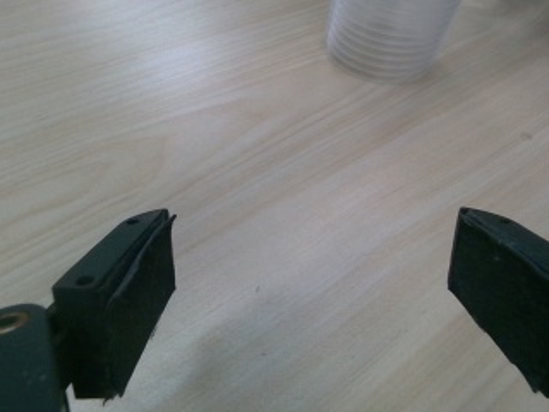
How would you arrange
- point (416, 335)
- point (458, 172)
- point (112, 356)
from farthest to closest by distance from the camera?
1. point (458, 172)
2. point (416, 335)
3. point (112, 356)

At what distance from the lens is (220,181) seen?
0.178m

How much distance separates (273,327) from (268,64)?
160 millimetres

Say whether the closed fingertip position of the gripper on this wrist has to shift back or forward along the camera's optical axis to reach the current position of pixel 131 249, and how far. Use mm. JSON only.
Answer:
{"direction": "back", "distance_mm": 36}

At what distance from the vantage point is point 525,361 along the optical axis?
0.073 metres

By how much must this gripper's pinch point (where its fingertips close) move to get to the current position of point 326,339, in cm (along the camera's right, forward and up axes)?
(1.0, 2.7, -4.3)

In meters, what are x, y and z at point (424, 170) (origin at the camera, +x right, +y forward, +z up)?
(0.077, 0.190, 0.018)

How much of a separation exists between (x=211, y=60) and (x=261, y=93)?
0.137 feet

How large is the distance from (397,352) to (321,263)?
4.4 cm

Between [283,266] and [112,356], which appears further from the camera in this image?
[283,266]

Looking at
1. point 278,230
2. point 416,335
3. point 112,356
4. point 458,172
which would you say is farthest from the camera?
point 458,172

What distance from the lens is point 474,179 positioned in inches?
7.44

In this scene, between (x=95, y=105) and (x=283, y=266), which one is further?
(x=95, y=105)

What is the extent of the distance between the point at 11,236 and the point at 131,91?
0.098 meters

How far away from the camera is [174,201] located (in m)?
0.170

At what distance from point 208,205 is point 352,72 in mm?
125

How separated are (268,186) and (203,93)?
0.243ft

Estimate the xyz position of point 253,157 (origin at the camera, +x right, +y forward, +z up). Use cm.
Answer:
(-1.1, 18.7, 2.5)

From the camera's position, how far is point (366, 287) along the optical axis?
15.3 centimetres

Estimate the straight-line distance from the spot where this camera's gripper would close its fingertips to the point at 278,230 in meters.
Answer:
0.052

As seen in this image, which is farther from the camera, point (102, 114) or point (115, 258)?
point (102, 114)

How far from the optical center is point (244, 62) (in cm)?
23.0

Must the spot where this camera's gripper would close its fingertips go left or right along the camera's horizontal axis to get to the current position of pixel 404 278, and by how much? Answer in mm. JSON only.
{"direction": "right", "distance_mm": 45}

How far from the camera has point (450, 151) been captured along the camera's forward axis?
7.81 inches

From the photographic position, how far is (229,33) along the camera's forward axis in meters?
0.246

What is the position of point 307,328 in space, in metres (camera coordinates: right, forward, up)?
(0.013, 0.142, -0.047)

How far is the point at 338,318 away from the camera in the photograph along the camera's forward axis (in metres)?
0.145
